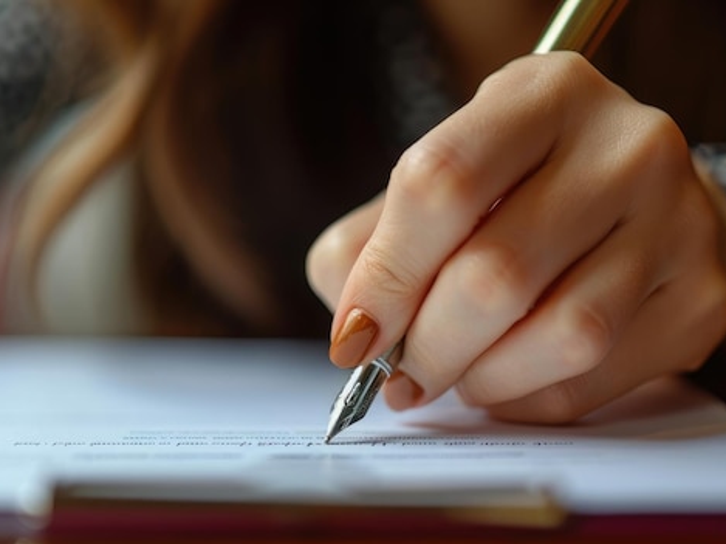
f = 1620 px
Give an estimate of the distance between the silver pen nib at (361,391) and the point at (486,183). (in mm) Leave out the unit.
48
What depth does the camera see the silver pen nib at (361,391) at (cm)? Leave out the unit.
31.5
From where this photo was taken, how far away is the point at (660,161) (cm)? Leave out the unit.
32.0
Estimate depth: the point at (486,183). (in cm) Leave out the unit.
29.9
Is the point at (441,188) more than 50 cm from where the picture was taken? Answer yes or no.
No.
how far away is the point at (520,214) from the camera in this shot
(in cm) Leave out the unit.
30.4
